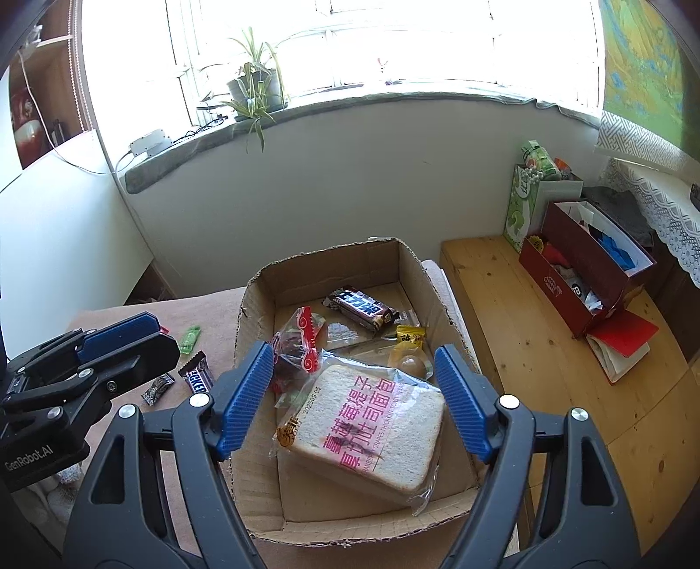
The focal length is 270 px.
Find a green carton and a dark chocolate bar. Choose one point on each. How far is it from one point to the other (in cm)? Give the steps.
Green carton: pixel (523, 206), depth ≈ 61.7 cm
Dark chocolate bar: pixel (361, 307), depth ≈ 26.6 cm
Difference across the image ≈ 51.5 cm
Depth difference = 61.7 − 26.6 = 35.1 cm
Straight-line distance = √(difference across the image² + depth difference²) = √(51.5² + 35.1²) = 62.3 cm
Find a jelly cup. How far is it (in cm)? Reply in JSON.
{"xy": [409, 363], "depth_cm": 22.1}
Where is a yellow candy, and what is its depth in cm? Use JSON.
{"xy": [410, 336], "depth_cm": 24.8}
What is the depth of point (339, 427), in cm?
16.5
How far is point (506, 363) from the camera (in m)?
0.463
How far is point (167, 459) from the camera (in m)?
0.181
